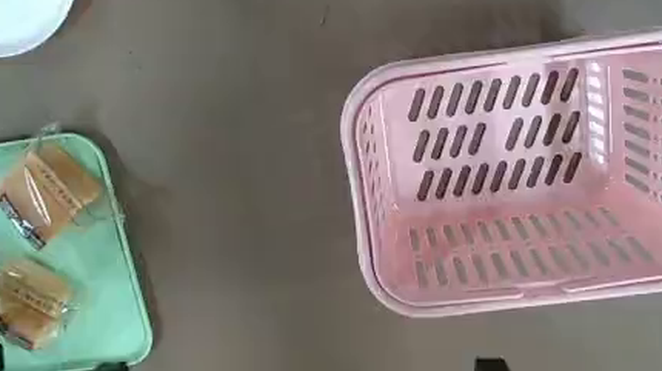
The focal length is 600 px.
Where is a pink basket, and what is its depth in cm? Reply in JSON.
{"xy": [545, 174], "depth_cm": 58.7}
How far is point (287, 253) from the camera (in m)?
0.624
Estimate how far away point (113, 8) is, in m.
0.568
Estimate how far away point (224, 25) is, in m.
0.566
